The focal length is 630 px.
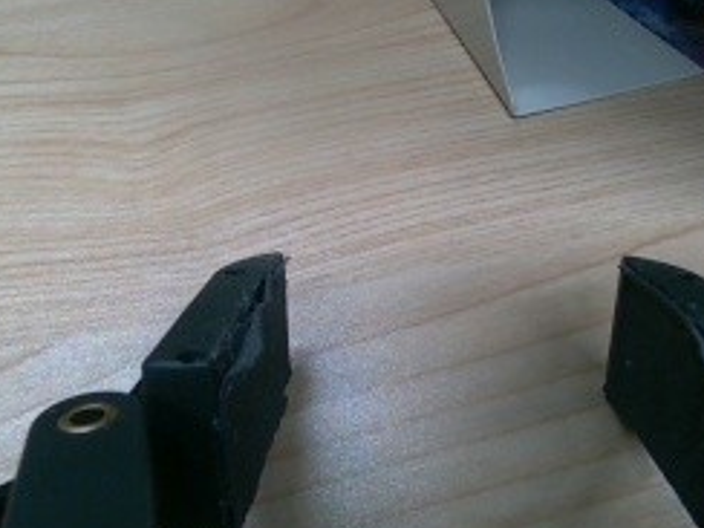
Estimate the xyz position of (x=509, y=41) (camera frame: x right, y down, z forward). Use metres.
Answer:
(0.040, -0.056, 0.156)

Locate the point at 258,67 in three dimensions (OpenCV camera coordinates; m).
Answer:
(-0.023, -0.048, 0.155)

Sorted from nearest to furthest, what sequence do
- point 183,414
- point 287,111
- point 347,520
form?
1. point 183,414
2. point 347,520
3. point 287,111

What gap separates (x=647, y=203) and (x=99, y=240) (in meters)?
0.111

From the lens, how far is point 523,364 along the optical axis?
107mm

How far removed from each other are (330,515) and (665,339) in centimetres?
5.4

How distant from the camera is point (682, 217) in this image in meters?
0.123

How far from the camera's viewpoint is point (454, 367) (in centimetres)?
10.7

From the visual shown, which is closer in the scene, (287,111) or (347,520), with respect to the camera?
(347,520)

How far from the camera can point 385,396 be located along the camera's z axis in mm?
105

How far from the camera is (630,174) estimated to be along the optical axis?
130mm

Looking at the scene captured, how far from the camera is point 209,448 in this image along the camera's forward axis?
0.068m

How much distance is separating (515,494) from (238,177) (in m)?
0.083

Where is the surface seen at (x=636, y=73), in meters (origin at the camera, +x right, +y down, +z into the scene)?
(0.069, -0.046, 0.148)

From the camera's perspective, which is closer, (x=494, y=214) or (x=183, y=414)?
(x=183, y=414)

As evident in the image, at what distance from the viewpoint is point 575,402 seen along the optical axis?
0.102m

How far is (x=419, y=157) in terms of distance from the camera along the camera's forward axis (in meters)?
0.136

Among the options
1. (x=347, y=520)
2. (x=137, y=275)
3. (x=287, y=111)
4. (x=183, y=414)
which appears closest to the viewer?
(x=183, y=414)

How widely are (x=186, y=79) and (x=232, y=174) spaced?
1.36 inches

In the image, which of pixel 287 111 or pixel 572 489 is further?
pixel 287 111

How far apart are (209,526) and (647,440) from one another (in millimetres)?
61

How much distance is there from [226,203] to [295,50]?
5.1 centimetres

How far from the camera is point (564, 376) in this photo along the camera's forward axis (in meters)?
0.105
